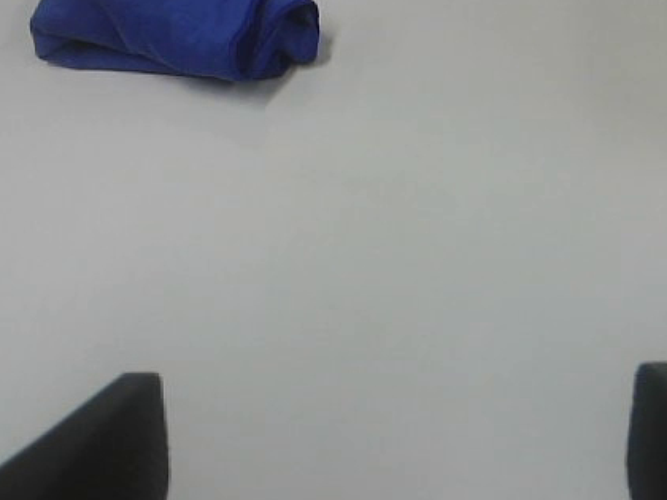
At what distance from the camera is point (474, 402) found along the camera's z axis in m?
0.360

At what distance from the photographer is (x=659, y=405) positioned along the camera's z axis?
10.5 cm

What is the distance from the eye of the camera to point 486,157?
1.452ft

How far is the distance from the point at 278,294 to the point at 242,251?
34mm

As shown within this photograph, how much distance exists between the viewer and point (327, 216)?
42.8 centimetres

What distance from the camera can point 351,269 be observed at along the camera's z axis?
40.7cm

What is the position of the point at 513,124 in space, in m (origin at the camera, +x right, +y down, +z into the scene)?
(0.105, -0.073, 0.456)

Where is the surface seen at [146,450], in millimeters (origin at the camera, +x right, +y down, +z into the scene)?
(-25, 27, 113)

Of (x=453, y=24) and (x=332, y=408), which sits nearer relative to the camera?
(x=332, y=408)

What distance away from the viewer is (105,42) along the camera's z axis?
49.5cm

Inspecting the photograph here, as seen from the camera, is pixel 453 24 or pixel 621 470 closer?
pixel 621 470

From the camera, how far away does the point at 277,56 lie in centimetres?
48.0

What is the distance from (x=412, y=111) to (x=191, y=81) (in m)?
0.138

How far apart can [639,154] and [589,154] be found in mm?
28

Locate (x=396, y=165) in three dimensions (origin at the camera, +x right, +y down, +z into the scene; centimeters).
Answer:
(3.5, -4.7, 44.5)

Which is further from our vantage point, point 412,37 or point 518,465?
point 412,37

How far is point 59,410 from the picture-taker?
37.5cm

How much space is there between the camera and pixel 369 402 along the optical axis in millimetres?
365

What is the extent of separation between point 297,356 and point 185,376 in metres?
0.053

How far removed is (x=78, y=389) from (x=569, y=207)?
26.1cm

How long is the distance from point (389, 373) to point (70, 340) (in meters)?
0.154
